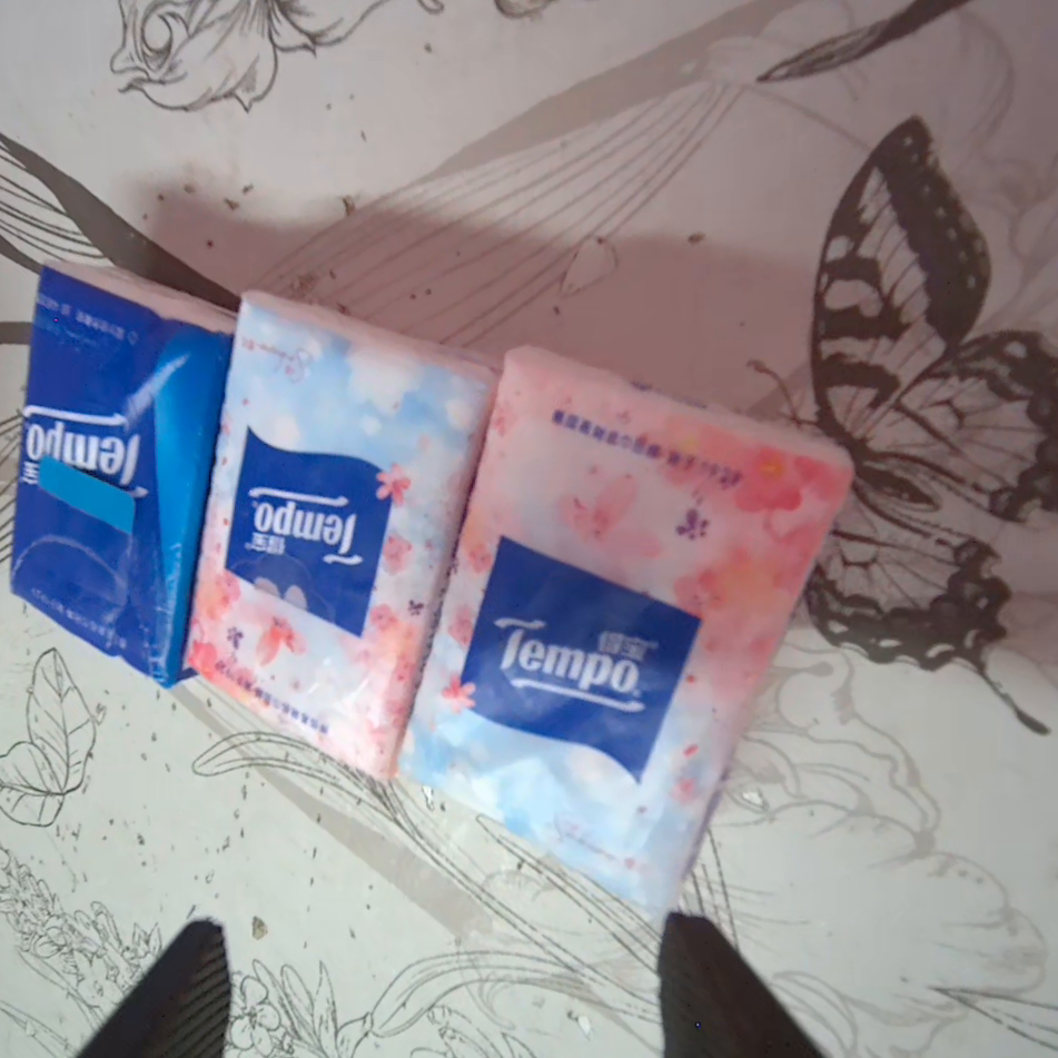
The pink floral tissue packet at pixel column 652, row 511 is roughly 5.0 centimeters across.
The estimated depth of the blue packet at pixel column 132, row 348 from the camera is 14.8 centimeters.
Based on the photo, the length of the blue packet at pixel column 132, row 348 is estimated at 7.4 centimeters.
The physical length of the pink floral tissue packet at pixel column 652, row 511 comes to roughly 7.1 centimeters.
